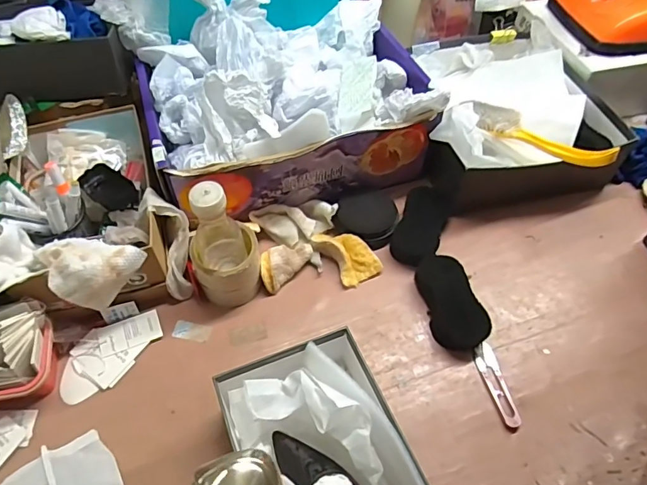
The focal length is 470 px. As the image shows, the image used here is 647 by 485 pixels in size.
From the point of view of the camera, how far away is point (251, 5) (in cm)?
67.8

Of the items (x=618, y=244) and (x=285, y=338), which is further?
(x=618, y=244)

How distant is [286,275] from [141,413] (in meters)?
0.251

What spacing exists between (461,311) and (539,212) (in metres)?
0.242

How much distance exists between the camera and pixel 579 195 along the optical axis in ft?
2.476

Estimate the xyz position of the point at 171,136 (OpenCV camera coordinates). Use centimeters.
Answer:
(-21.8, -15.0, 65.0)

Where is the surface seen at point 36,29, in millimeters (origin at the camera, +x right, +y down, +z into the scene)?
(-411, -304, 634)

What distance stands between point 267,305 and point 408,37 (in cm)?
57.9

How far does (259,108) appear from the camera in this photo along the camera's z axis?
606mm

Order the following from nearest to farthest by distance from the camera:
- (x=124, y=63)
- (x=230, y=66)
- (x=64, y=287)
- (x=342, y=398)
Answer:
(x=342, y=398), (x=64, y=287), (x=230, y=66), (x=124, y=63)

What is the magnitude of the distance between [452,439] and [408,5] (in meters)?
0.712

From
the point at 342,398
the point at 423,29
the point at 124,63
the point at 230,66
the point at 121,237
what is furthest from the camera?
the point at 423,29

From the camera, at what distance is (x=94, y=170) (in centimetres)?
67.3

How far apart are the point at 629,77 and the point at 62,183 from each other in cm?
89.6

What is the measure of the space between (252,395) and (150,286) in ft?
0.736

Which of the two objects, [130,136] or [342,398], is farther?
[130,136]

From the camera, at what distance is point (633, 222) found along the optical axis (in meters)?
0.720

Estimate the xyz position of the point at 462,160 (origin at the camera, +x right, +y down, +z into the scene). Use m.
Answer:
(0.182, -0.110, 0.647)

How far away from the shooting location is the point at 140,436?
0.529 metres

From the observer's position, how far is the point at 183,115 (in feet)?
2.111

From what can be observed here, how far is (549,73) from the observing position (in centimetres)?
81.0

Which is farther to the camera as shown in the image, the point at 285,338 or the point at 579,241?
the point at 579,241

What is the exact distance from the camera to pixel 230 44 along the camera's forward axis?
2.107 feet
